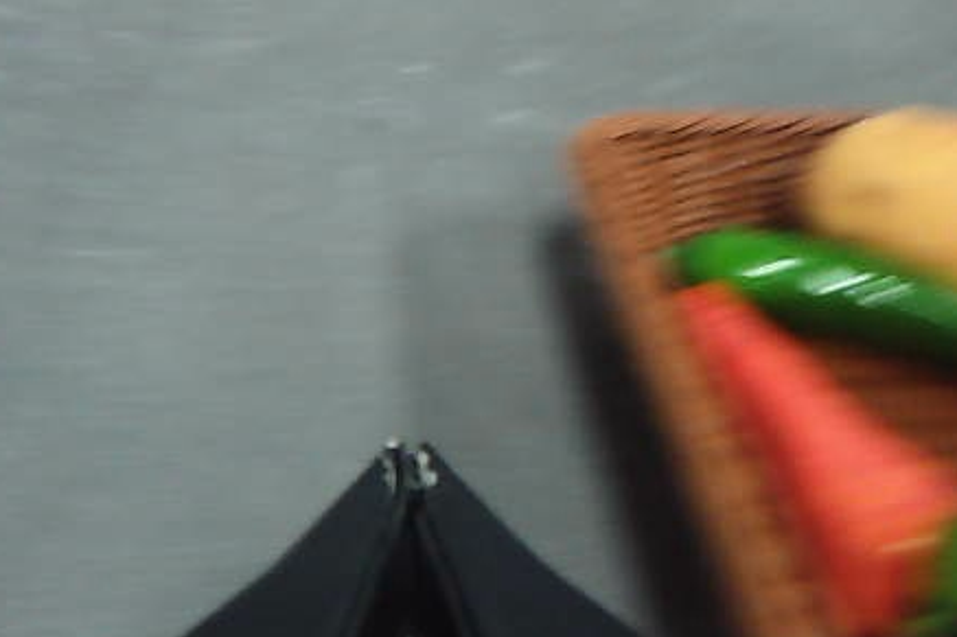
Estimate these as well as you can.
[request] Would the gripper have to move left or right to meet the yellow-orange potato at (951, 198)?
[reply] right
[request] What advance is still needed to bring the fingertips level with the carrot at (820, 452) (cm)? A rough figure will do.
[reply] 11
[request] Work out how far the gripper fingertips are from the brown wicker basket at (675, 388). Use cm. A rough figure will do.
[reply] 14
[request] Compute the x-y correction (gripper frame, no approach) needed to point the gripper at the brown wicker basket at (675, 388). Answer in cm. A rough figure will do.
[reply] right by 7 and down by 4
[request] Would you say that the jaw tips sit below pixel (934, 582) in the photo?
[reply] no
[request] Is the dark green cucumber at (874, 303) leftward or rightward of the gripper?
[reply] right
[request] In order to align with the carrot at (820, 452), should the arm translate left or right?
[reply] right
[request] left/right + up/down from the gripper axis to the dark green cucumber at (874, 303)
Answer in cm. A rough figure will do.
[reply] right by 15 and down by 5
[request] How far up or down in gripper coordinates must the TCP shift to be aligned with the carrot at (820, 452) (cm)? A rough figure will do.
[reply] down by 6
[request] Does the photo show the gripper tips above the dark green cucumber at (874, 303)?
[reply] no
